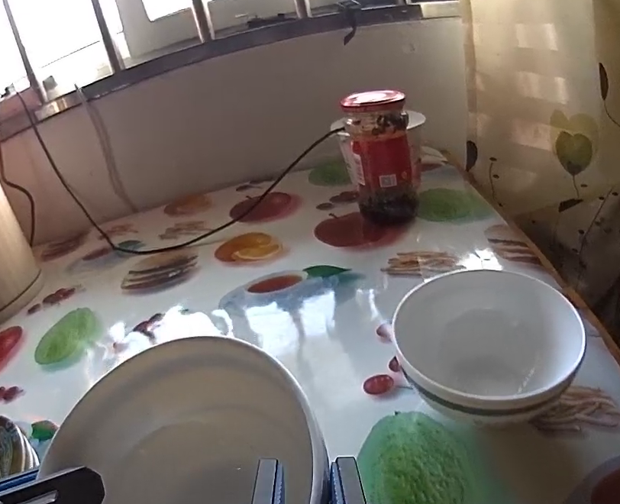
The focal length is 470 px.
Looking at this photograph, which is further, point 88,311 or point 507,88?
point 507,88

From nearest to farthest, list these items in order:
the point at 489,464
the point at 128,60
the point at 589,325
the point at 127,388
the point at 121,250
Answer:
the point at 127,388, the point at 489,464, the point at 589,325, the point at 121,250, the point at 128,60

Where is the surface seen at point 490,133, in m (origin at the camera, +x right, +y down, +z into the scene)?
(0.229, -0.161, 0.564)

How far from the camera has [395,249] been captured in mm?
451

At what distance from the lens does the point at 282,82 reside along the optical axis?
25.26 inches

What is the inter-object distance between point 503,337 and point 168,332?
283 mm

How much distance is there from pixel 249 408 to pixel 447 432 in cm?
15.6

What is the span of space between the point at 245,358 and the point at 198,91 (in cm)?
57.6

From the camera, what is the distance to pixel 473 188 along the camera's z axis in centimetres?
55.0

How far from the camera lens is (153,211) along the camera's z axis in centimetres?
69.6

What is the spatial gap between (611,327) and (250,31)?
604mm

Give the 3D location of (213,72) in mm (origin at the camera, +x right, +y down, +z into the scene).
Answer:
(-133, -261, 632)

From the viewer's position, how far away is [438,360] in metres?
0.272

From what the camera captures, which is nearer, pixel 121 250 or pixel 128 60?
pixel 121 250

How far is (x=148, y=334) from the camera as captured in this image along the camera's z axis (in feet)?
1.343

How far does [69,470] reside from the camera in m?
0.133

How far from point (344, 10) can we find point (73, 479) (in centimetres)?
64.0

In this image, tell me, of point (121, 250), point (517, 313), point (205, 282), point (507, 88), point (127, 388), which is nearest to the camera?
point (127, 388)

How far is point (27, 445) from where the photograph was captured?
27.0 centimetres

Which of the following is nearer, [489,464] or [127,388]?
[127,388]

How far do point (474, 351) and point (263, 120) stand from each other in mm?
494

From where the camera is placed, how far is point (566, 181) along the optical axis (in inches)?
19.45

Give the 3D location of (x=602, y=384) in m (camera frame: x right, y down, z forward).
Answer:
(0.193, 0.076, 0.256)
